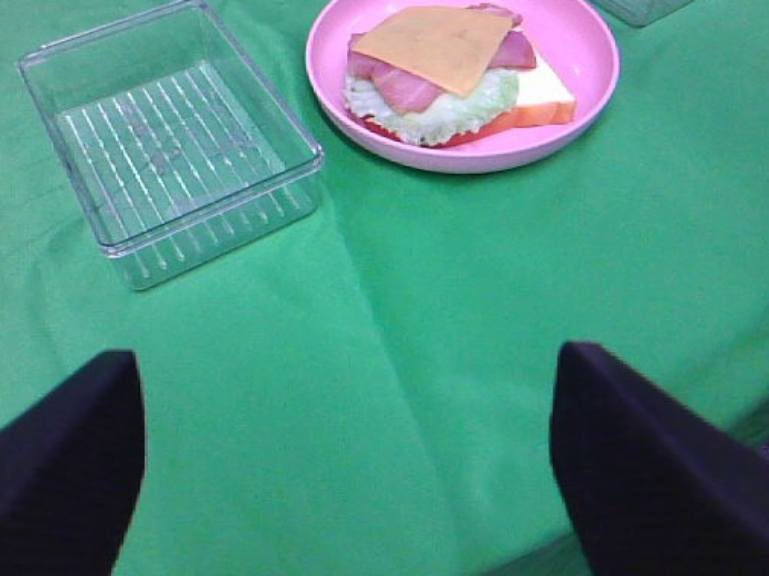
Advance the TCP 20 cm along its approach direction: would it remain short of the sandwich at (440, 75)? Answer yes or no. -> Yes.
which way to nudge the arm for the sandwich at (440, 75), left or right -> Right.
